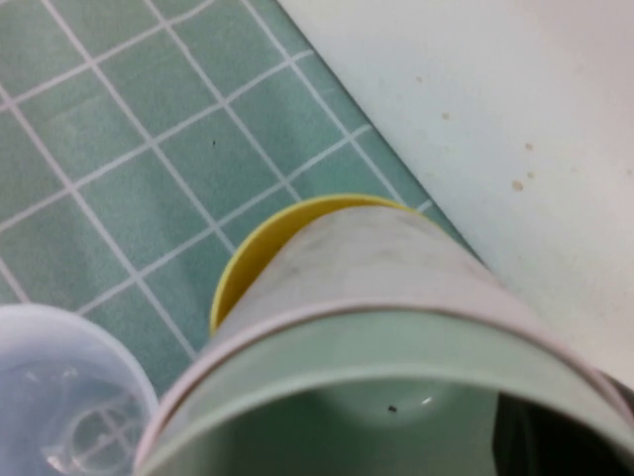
The point at x=430, y=139 and the point at x=561, y=153: which one is nearer to the camera?
the point at x=561, y=153
What is the depth value of the point at x=365, y=152? No need to be exact.
13 inches
Distance of the point at x=430, y=139 relative to the point at x=165, y=74? No need to be exact.
6 inches
